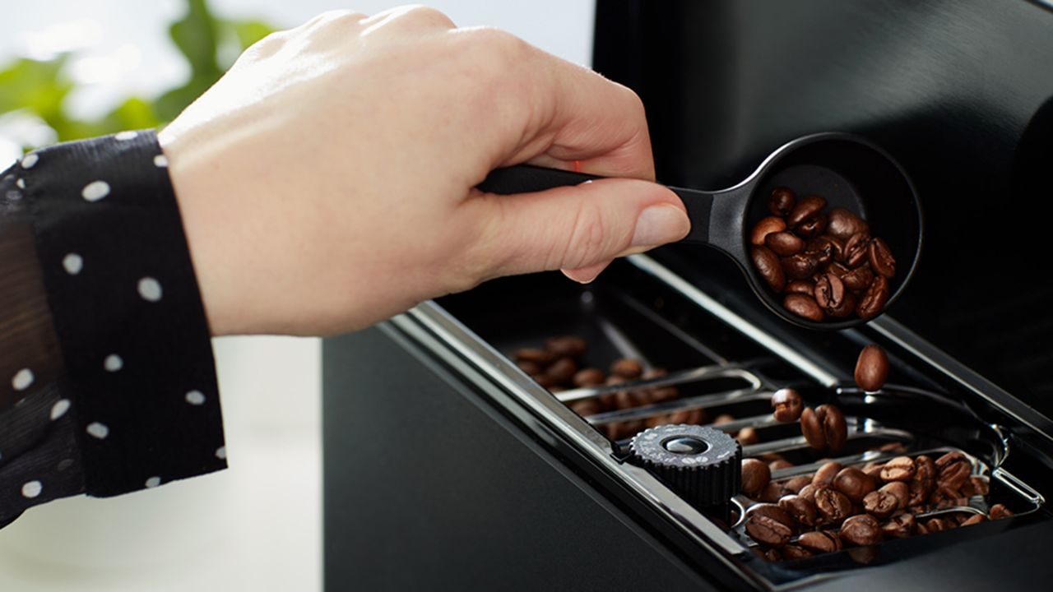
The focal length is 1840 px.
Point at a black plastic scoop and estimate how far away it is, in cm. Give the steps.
Position in the image: (751, 196)
Edges: (480, 187), (918, 212)
Size in the image = sqrt((918 - 480)^2 + (212 - 187)^2) = 439 px
Physical size: about 10.4 cm
Depth = focal length * physical size / size in the image = 1840 * 10.4 / 439 = 43.6 cm
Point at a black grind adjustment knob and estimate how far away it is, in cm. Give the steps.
Position in the image: (692, 461)
Edges: (633, 437), (740, 483)
Size in the image = sqrt((740 - 633)^2 + (483 - 437)^2) = 116 px
Physical size: about 2.6 cm
Depth = focal length * physical size / size in the image = 1840 * 2.6 / 116 = 41.2 cm
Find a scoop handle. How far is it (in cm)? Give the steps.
Position in the image: (571, 177)
Edges: (491, 173), (710, 215)
Size in the image = sqrt((710 - 491)^2 + (215 - 173)^2) = 223 px
Physical size: about 5.1 cm
Depth = focal length * physical size / size in the image = 1840 * 5.1 / 223 = 42.1 cm
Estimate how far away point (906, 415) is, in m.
0.463
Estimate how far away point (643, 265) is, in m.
0.562
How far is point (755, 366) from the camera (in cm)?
50.8
